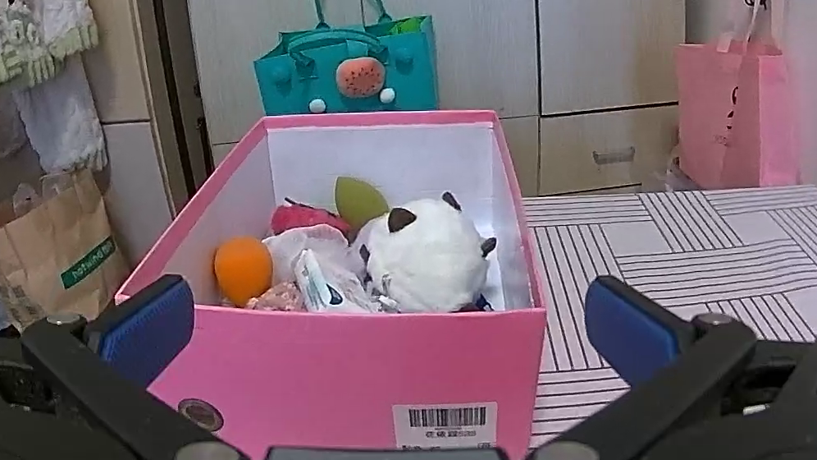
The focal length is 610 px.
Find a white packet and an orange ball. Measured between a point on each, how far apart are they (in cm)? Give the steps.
White packet: pixel (322, 284), depth ≈ 36.3 cm
Orange ball: pixel (242, 268), depth ≈ 39.6 cm
Offset in the image plane ≈ 5.7 cm
Depth offset = 39.6 - 36.3 = 3.3 cm
Total distance = √(offset in the image plane² + depth offset²) = √(5.7² + 3.3²) = 6.6 cm
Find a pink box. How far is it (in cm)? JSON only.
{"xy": [343, 370], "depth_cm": 26.7}
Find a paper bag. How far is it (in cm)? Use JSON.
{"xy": [47, 247], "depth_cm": 113.1}
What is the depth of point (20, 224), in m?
1.088
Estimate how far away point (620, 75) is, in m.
1.256
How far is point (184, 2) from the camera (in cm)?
124.4
